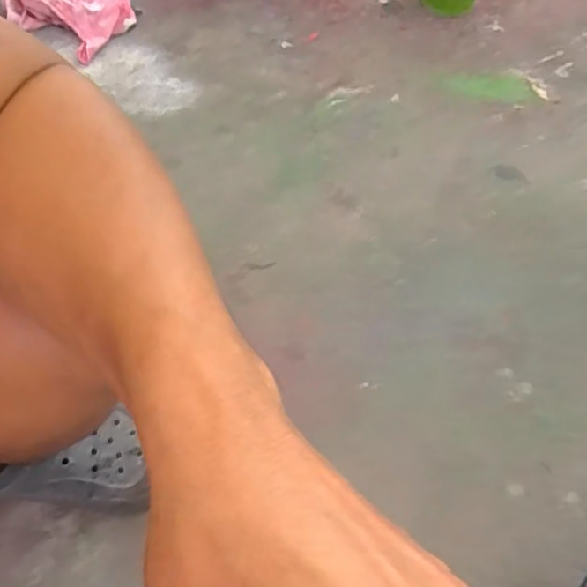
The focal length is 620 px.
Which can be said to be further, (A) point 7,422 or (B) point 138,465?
(B) point 138,465

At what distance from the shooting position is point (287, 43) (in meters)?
1.077

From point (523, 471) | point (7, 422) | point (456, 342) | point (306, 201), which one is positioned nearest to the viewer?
point (7, 422)

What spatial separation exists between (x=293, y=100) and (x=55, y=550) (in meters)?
0.738

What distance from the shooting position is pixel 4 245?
246 mm

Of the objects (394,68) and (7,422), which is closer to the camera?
(7,422)

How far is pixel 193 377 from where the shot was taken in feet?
0.629

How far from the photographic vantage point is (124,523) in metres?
0.616

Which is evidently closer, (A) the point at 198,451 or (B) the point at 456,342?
(A) the point at 198,451

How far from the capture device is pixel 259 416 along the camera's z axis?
0.196 m

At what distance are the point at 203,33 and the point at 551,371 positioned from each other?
755 mm

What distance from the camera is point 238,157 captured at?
2.960 ft

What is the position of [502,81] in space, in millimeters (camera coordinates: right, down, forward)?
(345, -354, 1061)

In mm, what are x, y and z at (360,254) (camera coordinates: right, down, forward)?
(88, -53, 835)

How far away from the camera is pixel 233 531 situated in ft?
0.542

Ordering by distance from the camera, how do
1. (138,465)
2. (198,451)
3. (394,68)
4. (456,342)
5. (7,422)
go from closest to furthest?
1. (198,451)
2. (7,422)
3. (138,465)
4. (456,342)
5. (394,68)

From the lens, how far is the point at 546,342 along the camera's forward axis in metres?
0.803

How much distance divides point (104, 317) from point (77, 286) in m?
0.021

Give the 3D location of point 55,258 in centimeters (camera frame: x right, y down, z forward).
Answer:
(-9.2, -1.3, 22.9)

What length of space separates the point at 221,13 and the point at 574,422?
2.837 ft

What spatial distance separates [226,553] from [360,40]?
1072 mm

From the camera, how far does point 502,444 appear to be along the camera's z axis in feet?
2.356
